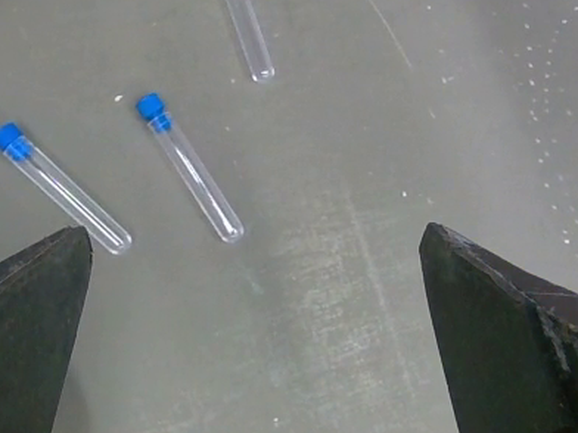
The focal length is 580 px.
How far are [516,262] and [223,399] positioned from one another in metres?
0.189

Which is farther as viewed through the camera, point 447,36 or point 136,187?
point 447,36

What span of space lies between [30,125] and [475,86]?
0.262m

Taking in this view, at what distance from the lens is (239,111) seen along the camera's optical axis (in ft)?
1.026

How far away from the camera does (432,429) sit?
32.5 cm

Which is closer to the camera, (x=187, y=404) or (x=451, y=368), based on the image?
(x=451, y=368)

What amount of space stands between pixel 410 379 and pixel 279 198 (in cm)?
12.1

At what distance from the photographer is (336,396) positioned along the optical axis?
1.020ft

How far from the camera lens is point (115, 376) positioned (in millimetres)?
279

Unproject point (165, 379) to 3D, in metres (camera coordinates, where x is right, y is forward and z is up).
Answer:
(-0.061, 0.286, -0.080)

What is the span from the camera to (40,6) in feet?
0.940

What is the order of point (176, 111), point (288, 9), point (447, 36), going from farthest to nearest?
1. point (447, 36)
2. point (288, 9)
3. point (176, 111)

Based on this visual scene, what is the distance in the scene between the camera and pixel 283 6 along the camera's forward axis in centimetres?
32.8

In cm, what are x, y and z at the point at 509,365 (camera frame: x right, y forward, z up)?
(3.7, 10.2, -2.5)

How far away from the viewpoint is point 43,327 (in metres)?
0.117

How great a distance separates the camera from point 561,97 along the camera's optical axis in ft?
1.244

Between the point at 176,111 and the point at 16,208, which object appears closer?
the point at 16,208

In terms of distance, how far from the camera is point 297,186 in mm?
318

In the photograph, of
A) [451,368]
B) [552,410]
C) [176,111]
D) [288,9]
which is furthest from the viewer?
[288,9]

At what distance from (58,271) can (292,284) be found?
0.195 m

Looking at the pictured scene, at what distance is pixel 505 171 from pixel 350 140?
10.2cm

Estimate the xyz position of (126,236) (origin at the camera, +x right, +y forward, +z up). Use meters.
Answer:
(-0.082, 0.286, -0.010)

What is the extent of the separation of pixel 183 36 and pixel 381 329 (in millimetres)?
194
